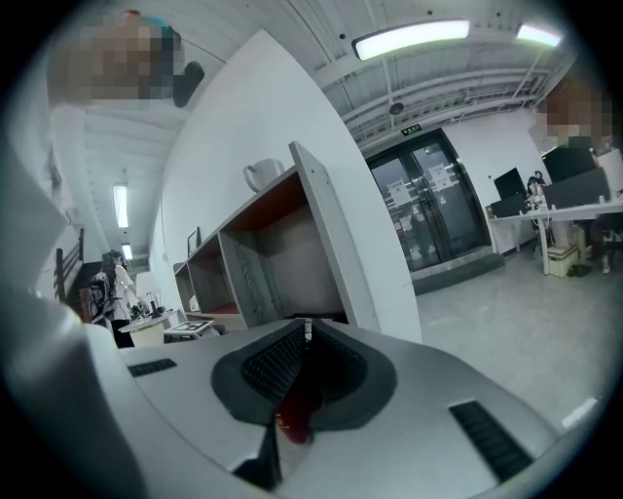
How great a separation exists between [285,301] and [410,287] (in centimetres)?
32.0

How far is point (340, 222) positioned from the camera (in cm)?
25.5

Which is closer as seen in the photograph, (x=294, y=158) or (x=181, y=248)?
(x=294, y=158)

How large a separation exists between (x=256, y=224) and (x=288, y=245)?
102 millimetres

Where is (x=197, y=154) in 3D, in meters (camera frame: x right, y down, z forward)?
(-0.726, -0.593, 0.707)

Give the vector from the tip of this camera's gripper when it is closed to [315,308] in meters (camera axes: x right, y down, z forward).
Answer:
(0.020, 0.105, 0.256)

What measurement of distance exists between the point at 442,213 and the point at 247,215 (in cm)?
322.9

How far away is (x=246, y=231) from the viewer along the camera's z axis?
39.7cm

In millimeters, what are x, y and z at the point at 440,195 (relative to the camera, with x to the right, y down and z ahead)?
(2426, -968, 2132)

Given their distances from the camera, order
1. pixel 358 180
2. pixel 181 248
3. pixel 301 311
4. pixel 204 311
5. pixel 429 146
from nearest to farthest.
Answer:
pixel 358 180, pixel 301 311, pixel 204 311, pixel 181 248, pixel 429 146

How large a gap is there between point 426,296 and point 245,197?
9.704ft

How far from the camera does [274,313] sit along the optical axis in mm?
383

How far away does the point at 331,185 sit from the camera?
0.30m

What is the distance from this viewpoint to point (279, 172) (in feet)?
0.98

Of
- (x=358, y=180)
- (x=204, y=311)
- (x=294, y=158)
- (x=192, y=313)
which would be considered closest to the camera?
(x=294, y=158)

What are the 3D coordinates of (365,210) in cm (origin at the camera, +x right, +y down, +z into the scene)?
(11.2, -7.6, 28.5)

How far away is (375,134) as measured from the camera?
2.13 metres

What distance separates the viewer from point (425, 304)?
6.132 ft

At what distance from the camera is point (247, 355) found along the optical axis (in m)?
0.05

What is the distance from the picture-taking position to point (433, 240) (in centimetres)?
228.5

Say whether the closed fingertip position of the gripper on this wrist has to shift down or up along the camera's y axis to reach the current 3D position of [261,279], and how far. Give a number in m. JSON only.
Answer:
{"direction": "down", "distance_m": 0.035}

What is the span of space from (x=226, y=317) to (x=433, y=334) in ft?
6.49

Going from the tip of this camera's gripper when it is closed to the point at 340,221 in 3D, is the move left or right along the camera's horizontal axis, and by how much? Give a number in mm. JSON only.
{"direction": "right", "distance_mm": 60}

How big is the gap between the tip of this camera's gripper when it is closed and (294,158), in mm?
213

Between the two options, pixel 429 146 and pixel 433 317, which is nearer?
pixel 433 317

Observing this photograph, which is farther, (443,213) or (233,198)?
(443,213)

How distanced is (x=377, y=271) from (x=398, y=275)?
4.3 centimetres
